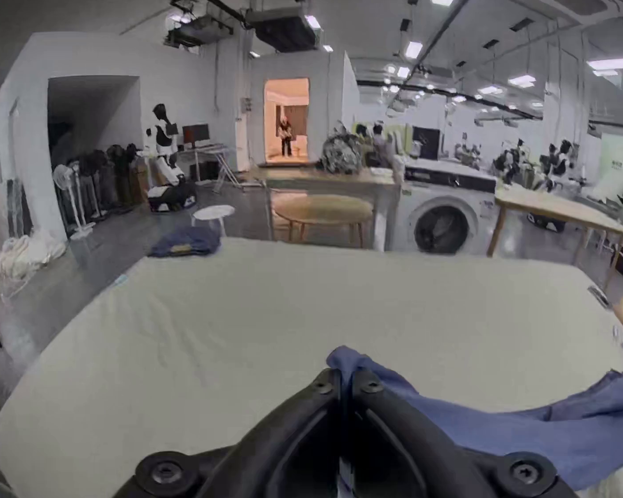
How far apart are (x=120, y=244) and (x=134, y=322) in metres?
2.703

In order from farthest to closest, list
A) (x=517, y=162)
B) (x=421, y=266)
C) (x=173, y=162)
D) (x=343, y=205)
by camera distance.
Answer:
(x=517, y=162) → (x=173, y=162) → (x=343, y=205) → (x=421, y=266)

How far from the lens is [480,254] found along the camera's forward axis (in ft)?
4.509

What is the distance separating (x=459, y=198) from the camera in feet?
4.129

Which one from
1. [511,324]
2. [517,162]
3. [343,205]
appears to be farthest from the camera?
[517,162]

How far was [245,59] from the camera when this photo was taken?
16.242 feet

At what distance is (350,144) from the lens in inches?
59.15

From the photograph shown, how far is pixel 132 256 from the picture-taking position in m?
2.256

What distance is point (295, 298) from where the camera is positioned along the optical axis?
0.691 metres

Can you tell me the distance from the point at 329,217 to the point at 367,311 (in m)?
1.118

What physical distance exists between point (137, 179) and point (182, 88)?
2230 millimetres

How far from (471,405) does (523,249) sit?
3.182 m

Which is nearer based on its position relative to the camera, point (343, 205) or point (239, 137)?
point (343, 205)

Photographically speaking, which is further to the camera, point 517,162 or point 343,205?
point 517,162

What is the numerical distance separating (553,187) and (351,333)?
4.598 m

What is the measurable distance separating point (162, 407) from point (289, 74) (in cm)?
678.0

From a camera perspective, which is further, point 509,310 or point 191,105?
point 191,105

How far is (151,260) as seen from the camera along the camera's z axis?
2.764 feet

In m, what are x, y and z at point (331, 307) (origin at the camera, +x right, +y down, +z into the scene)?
(0.051, 0.155, 0.654)

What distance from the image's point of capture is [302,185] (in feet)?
5.024

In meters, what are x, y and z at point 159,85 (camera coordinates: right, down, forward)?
(-3.060, -3.182, 3.720)

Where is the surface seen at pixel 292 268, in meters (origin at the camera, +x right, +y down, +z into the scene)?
(-0.063, 0.063, 0.834)

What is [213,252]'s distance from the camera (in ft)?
2.986
